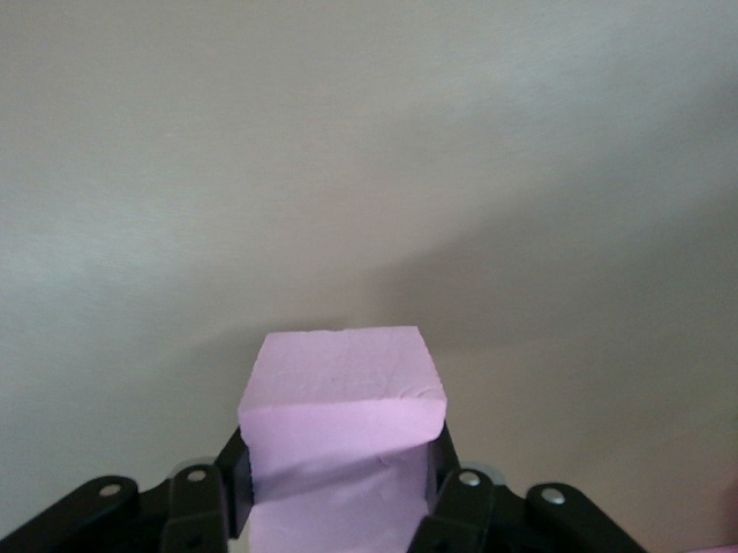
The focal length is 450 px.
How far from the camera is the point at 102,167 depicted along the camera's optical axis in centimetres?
24.5

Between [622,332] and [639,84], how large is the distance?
0.497 feet

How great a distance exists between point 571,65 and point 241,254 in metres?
0.218

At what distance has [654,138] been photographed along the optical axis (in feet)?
0.869

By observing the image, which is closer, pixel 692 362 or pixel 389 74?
pixel 389 74

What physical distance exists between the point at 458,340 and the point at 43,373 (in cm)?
25.3

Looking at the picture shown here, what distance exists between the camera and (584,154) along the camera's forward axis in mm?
264

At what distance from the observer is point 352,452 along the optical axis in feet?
0.440

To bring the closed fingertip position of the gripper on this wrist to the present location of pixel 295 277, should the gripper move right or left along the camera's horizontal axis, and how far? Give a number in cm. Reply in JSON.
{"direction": "left", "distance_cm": 3.5}

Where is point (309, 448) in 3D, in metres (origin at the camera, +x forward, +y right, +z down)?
(0.132, -0.019, 0.050)

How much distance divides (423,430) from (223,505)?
6.1 centimetres

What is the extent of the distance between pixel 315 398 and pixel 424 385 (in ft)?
0.112

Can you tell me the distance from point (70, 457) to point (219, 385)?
106mm

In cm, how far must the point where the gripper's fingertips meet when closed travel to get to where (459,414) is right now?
14.7

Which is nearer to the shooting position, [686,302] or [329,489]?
[329,489]

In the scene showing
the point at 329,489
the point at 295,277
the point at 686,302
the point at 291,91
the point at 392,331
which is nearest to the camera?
the point at 329,489

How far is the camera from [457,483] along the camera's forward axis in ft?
0.372

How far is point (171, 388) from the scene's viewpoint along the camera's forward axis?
0.901ft

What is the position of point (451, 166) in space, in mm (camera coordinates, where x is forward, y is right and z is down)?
(259, 46, -67)

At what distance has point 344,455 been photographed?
13.4cm

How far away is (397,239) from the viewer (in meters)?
0.266

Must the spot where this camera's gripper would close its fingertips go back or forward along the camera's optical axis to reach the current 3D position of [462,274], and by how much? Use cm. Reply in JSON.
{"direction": "forward", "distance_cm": 10.9}

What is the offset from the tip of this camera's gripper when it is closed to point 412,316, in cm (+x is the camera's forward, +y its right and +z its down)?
(11.2, 3.5, -4.1)

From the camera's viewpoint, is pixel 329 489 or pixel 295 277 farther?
pixel 295 277

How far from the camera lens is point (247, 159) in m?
0.250

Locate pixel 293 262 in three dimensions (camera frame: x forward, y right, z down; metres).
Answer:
(0.264, -0.047, -0.011)

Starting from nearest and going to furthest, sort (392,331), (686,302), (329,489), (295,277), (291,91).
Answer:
1. (329,489)
2. (392,331)
3. (291,91)
4. (295,277)
5. (686,302)
